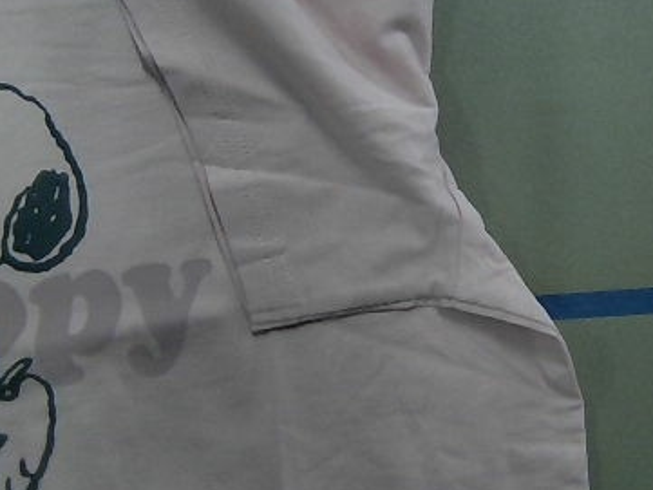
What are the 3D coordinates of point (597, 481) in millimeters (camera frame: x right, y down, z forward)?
(102, 89, 312)

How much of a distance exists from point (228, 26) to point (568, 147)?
0.470ft

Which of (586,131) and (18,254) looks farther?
(18,254)

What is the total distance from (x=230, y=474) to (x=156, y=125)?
140mm

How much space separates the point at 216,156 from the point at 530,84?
0.127m

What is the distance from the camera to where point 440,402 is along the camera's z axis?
0.321 metres

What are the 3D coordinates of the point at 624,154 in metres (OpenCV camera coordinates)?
(0.115, -0.034, 0.310)

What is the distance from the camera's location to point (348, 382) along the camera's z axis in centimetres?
32.7

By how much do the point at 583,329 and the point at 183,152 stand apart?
17.1 cm

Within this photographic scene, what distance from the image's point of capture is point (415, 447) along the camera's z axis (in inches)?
12.71

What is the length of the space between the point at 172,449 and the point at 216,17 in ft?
0.559

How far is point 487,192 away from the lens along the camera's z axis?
320 millimetres

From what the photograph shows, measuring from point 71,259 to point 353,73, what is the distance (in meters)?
0.134

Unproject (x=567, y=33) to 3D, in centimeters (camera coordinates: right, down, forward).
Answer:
(9.4, -8.3, 31.4)

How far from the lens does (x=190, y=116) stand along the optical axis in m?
0.338

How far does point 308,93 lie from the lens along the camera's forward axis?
12.92 inches

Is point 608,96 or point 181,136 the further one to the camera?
point 181,136

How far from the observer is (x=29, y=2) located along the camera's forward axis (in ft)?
1.152

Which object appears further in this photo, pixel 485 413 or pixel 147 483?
pixel 147 483

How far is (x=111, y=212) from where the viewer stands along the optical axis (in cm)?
34.5

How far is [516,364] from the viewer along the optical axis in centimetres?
31.4
